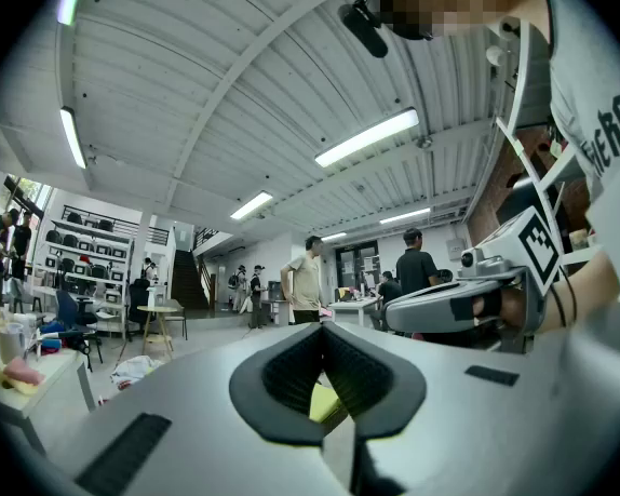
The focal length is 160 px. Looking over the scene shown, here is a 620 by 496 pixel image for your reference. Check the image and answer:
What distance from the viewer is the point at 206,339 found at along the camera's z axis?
2633mm

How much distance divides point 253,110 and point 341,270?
16.089 feet

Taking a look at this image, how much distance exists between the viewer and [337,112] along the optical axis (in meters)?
1.458

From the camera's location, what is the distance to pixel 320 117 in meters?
1.519

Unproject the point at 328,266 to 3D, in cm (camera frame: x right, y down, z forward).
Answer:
(63.9, 62.7, 547.8)

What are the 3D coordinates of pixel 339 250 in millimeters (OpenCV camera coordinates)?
(1029, 75, 5575)

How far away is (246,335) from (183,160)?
3398 millimetres

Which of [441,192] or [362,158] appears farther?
[441,192]

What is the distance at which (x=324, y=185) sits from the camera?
263.6cm

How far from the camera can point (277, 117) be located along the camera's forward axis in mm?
1500

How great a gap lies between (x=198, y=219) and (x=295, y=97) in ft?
11.779

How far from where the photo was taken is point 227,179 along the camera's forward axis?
2504mm

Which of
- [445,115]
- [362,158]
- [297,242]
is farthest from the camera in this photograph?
[297,242]

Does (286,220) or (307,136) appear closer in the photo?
(307,136)

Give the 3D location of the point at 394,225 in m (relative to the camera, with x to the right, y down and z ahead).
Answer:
(2.494, -0.670, 4.402)

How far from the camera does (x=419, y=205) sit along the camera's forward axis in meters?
3.262

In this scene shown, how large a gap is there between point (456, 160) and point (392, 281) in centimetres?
239.7

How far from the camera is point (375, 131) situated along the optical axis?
1.293 m

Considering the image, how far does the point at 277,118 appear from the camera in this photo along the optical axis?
4.974 feet

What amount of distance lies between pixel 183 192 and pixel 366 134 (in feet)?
10.912

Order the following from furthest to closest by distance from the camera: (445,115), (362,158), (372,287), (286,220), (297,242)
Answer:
(297,242) > (286,220) > (372,287) > (362,158) > (445,115)

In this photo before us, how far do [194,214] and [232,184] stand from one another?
1755 millimetres
